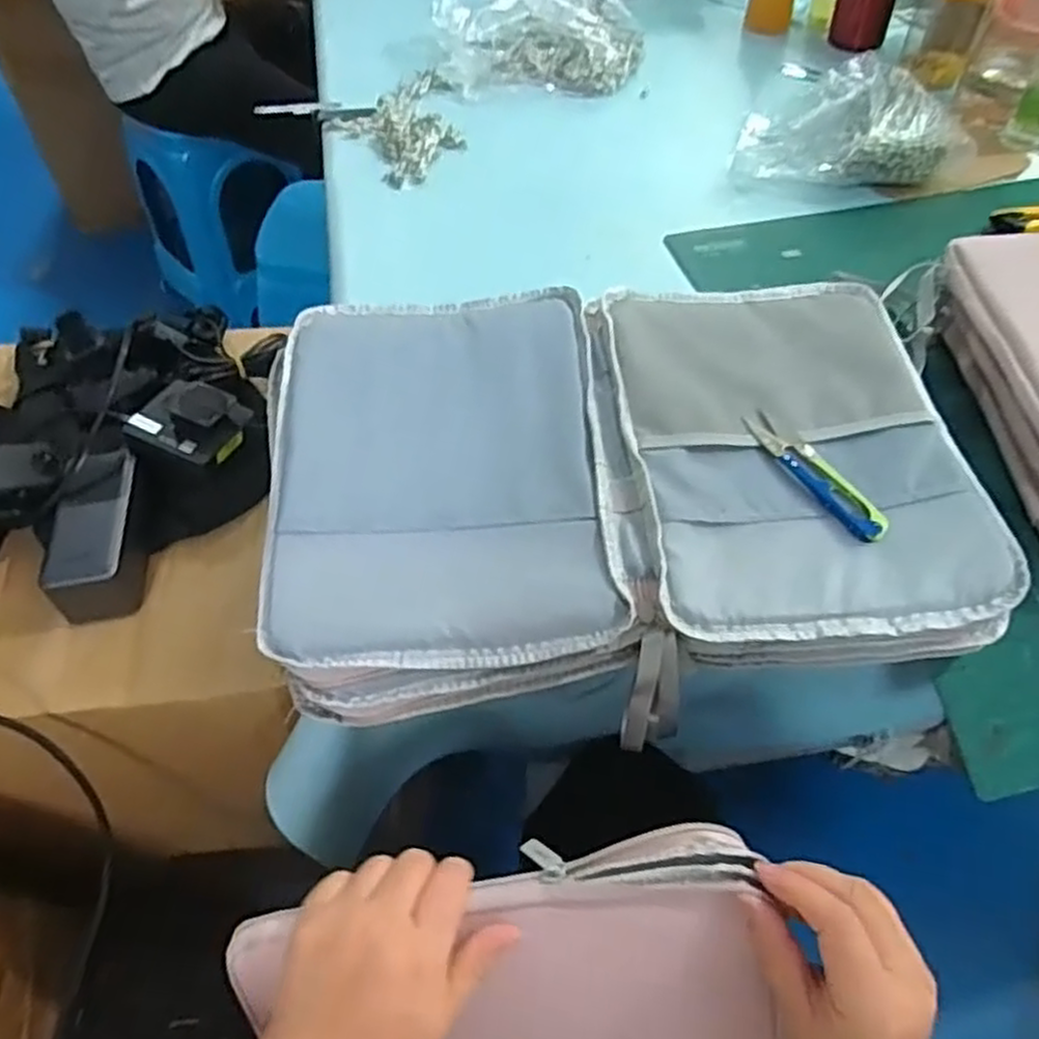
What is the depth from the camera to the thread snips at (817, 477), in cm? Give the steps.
Edges: (749, 419), (879, 540)
Physical size across the line of sight: about 11.7 cm
Size in pixels = sqrt((879 - 749)^2 + (540 - 419)^2) = 178 px
Focal length: about 770 px
Distance = focal length * physical size / size in pixels = 770 * 11.7 / 178 = 50.6 cm
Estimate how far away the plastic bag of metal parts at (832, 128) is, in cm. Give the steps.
Edges: (743, 122), (960, 128)
Physical size across the line of sight: about 24.8 cm
Size in pixels = sqrt((960 - 743)^2 + (128 - 122)^2) = 217 px
Distance = focal length * physical size / size in pixels = 770 * 24.8 / 217 = 88.0 cm
